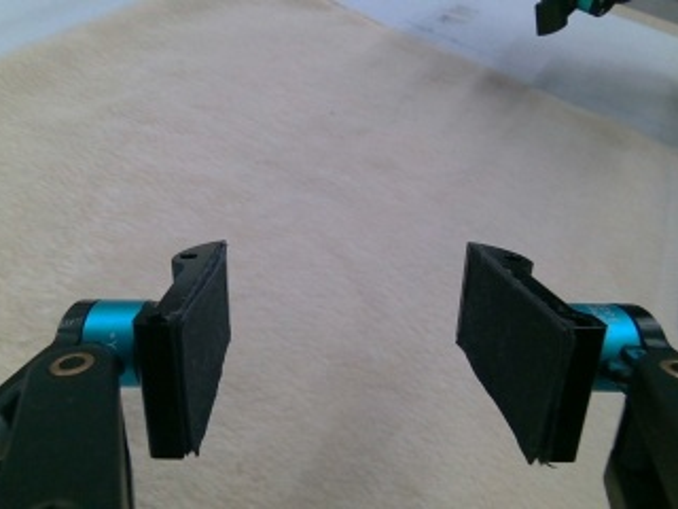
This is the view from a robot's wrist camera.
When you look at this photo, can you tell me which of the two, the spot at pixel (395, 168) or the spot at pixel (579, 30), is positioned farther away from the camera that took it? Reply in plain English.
Between the spot at pixel (395, 168) and the spot at pixel (579, 30), the greater distance from the camera belongs to the spot at pixel (579, 30).

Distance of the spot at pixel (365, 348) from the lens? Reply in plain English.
The distance from the camera to the spot at pixel (365, 348) is 0.193 meters.

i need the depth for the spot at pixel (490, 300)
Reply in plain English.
The spot at pixel (490, 300) is at a depth of 0.094 meters.

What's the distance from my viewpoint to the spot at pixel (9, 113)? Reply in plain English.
The camera sees the spot at pixel (9, 113) at a depth of 0.241 meters.

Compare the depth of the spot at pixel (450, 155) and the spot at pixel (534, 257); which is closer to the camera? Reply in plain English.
Comparing how far the spot at pixel (450, 155) and the spot at pixel (534, 257) are from the camera, the nearer is the spot at pixel (534, 257).

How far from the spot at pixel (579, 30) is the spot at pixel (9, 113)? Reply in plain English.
distance from the spot at pixel (9, 113) to the spot at pixel (579, 30) is roughly 0.490 meters

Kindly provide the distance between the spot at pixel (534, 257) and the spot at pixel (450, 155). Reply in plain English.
Measured point to point, the spot at pixel (534, 257) and the spot at pixel (450, 155) are 0.083 meters apart.

